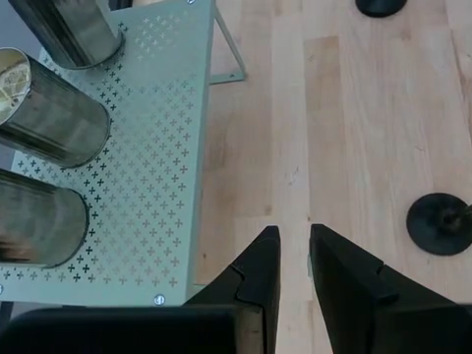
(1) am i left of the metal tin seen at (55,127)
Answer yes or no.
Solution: no
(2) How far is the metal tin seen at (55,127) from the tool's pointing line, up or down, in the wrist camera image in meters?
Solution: up by 0.007 meters
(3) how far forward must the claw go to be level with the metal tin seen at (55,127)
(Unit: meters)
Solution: 0.166 meters
